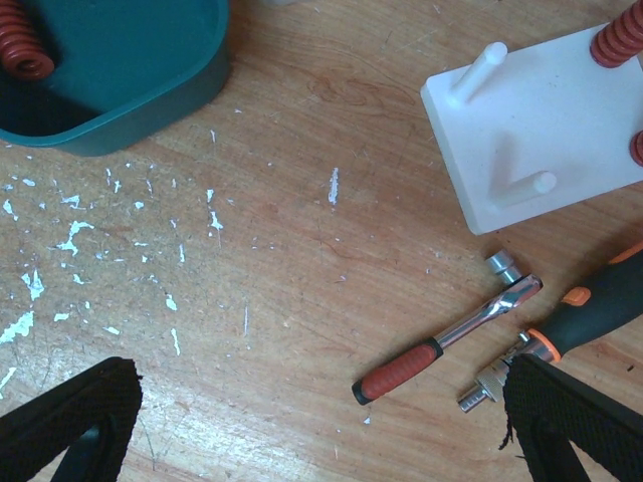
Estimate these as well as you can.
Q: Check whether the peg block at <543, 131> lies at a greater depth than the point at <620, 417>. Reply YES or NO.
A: YES
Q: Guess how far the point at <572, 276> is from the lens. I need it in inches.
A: Somewhere near 11.4 in.
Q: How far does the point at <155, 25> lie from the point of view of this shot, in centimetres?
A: Close to 28.9 cm.
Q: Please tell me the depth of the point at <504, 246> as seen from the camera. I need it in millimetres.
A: 289 mm, roughly.
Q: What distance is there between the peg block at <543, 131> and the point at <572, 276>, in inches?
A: Just about 4.3 in.
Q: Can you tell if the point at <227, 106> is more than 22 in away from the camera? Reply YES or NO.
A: NO
